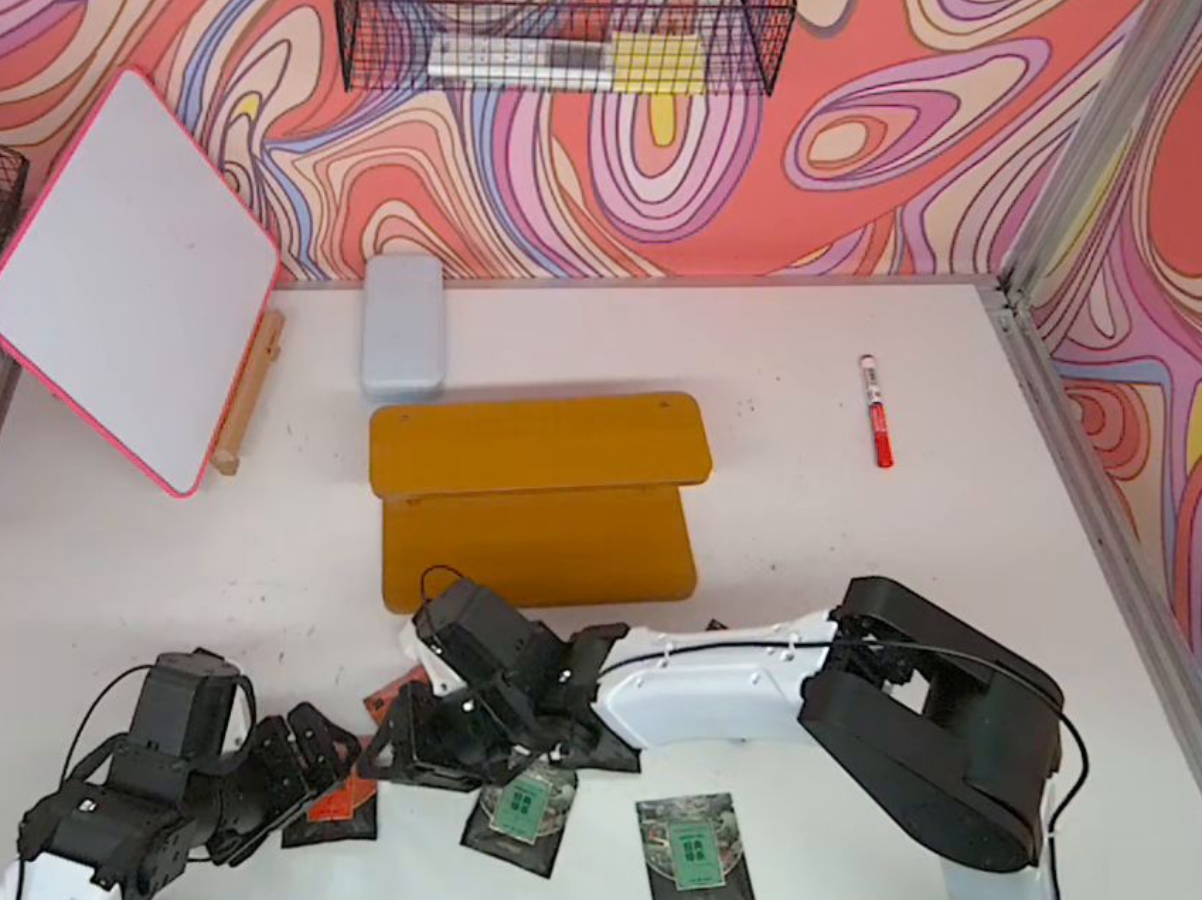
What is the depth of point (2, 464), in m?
1.076
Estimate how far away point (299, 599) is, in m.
0.971
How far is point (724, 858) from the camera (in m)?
0.821
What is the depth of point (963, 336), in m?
1.190
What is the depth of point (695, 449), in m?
0.905
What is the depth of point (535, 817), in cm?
84.3
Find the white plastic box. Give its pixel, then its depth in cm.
(402, 292), 119.5 cm
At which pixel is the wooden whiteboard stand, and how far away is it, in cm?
(266, 350), 109.3 cm
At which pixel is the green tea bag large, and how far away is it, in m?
(694, 859), 0.821 m
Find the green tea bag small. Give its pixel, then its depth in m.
(521, 822), 0.836 m
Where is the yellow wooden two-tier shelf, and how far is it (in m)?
(552, 501), 1.027 m
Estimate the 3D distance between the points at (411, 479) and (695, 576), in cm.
29.1
